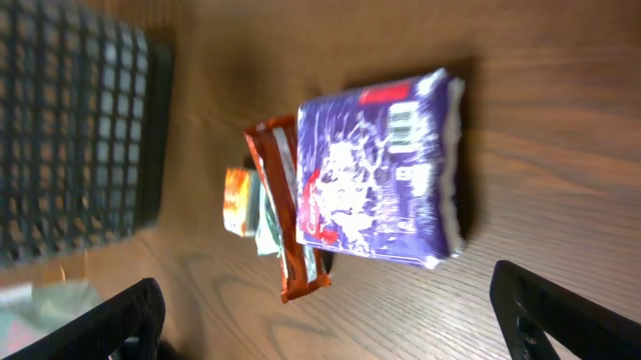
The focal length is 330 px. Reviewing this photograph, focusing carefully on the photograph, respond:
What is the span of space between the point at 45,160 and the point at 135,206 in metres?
0.141

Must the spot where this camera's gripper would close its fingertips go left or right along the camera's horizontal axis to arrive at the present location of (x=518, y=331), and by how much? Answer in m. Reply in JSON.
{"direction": "right", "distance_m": 0.052}

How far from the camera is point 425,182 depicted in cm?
20.8

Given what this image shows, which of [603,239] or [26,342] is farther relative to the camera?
[26,342]

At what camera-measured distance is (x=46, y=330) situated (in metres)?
0.859

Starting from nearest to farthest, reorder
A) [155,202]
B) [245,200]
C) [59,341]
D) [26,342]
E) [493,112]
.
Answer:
[59,341]
[493,112]
[245,200]
[155,202]
[26,342]

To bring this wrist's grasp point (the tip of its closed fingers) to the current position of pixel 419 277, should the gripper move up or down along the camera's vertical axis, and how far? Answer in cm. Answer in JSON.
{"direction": "down", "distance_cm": 4.6}

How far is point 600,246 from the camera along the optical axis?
0.193m

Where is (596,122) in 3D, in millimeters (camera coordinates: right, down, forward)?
(169, -34, 195)

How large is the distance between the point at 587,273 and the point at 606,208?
0.041m

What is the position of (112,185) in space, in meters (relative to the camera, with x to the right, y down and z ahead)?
(-0.316, 0.011, 0.498)

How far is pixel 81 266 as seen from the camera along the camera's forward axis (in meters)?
0.881

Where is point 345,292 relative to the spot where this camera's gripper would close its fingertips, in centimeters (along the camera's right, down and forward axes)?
(2.7, 7.5, 21.8)

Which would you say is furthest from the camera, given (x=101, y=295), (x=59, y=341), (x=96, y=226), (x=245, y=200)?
(x=101, y=295)

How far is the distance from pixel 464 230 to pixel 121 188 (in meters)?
0.497

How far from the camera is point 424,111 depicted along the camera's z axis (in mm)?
209

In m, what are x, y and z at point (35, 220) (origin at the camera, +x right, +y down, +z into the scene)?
(-0.387, 0.058, 0.441)

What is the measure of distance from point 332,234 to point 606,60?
20.7 cm

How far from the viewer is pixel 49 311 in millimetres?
858

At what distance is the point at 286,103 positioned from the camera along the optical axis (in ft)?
1.207

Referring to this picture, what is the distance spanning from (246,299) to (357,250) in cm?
23.1

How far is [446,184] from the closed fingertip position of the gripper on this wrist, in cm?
15.2

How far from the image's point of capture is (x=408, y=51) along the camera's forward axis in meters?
0.274

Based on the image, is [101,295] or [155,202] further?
[101,295]

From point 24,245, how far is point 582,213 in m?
0.618

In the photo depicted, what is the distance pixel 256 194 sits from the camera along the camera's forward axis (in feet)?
1.197

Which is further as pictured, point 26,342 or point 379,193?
point 26,342
